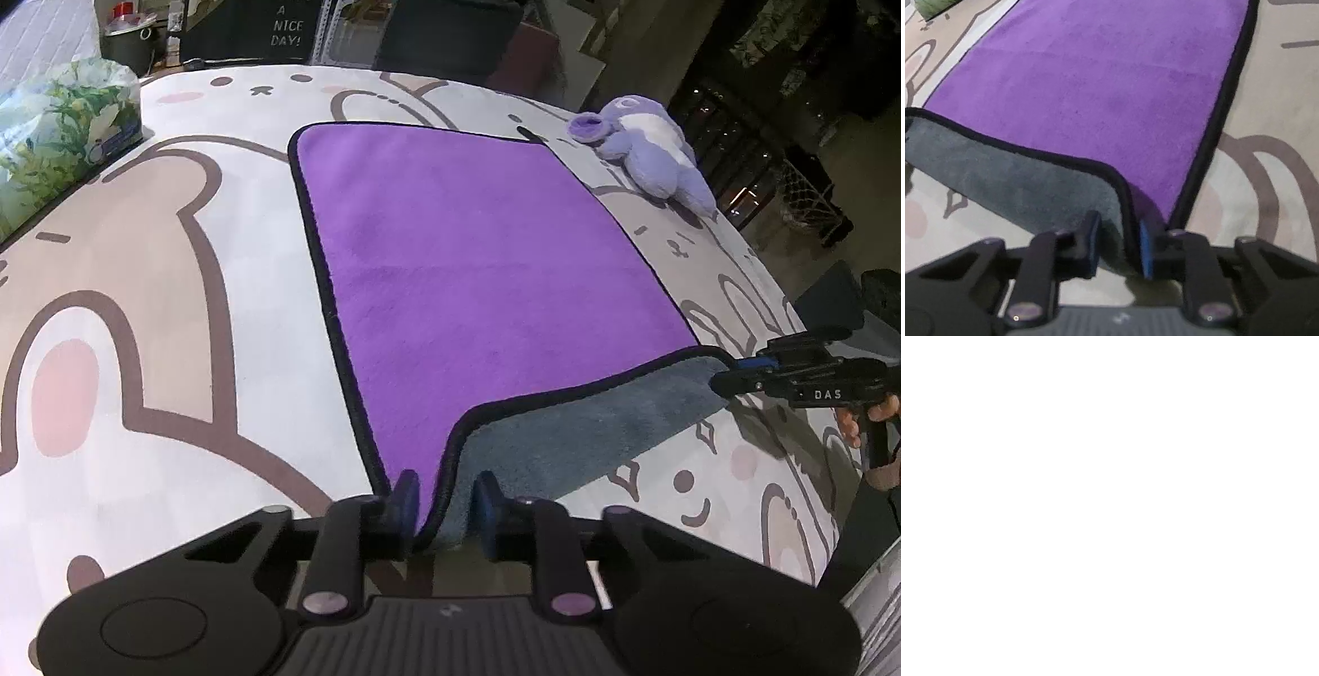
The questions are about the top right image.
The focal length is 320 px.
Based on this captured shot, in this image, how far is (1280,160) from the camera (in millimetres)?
166

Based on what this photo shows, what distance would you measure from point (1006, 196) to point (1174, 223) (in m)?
0.11

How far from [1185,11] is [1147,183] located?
0.17m

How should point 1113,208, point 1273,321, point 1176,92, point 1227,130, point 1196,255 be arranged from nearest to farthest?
point 1273,321, point 1196,255, point 1113,208, point 1227,130, point 1176,92

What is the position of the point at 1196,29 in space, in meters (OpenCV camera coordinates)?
(0.068, -0.110, 0.234)

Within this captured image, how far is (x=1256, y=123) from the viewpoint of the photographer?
0.18m

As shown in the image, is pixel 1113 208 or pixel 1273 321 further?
pixel 1113 208

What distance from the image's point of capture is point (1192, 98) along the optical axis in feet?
0.66

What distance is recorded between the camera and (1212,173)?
17.7 cm

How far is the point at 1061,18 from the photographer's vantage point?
0.30 m

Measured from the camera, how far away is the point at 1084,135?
21.4 cm

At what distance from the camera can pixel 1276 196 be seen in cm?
15.8

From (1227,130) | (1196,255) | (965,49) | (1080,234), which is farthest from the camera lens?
(965,49)

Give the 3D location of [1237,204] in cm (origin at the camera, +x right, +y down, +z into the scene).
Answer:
(6.7, 2.0, 16.3)

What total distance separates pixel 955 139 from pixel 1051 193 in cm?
11.4

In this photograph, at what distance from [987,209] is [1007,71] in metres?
0.14

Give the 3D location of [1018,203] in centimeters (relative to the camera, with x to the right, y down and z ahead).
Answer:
(-5.8, 2.3, 19.5)

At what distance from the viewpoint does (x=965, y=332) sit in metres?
0.05

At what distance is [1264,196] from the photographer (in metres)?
0.16

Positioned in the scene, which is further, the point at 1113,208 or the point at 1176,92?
the point at 1176,92

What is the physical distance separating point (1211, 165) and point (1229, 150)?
1.5 centimetres

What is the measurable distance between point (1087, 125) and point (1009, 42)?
162 mm

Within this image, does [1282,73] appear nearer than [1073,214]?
No
